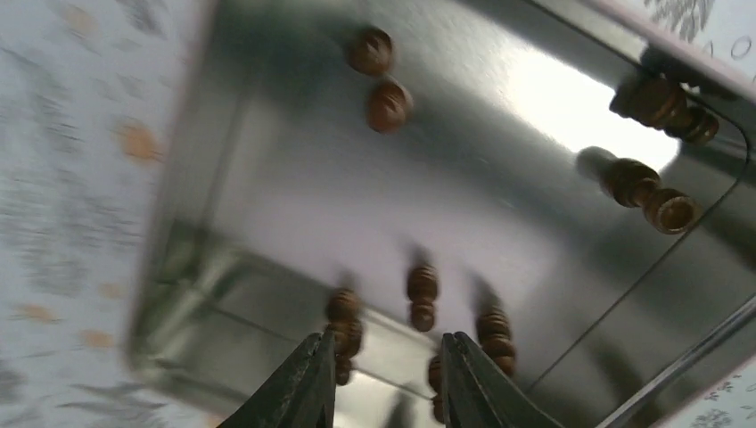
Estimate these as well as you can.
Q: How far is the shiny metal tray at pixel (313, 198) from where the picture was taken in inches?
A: 6.7 in
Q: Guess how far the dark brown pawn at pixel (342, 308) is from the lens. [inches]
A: 7.1 in
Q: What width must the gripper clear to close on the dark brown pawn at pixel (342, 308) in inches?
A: 0.6 in
